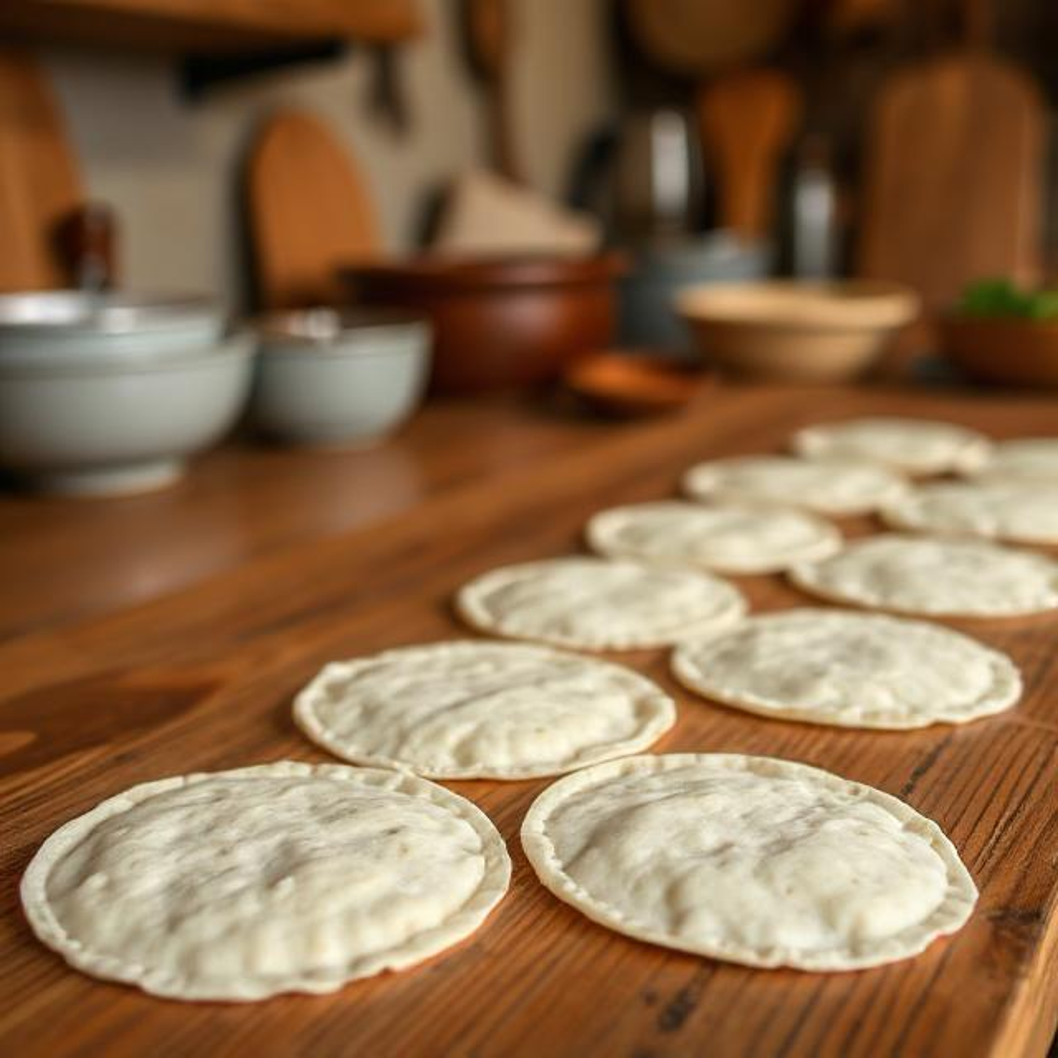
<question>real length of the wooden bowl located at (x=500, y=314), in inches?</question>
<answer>8.1 inches</answer>
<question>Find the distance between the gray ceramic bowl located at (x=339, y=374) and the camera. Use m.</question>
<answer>1.321 metres</answer>
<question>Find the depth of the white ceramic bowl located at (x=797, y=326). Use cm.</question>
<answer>158.4 centimetres</answer>
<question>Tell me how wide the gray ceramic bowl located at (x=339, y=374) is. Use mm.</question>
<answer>127 millimetres</answer>
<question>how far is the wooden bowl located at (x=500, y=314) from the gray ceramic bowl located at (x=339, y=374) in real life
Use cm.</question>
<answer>20.3 centimetres</answer>
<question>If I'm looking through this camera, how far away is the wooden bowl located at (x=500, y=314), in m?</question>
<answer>1.481 metres</answer>
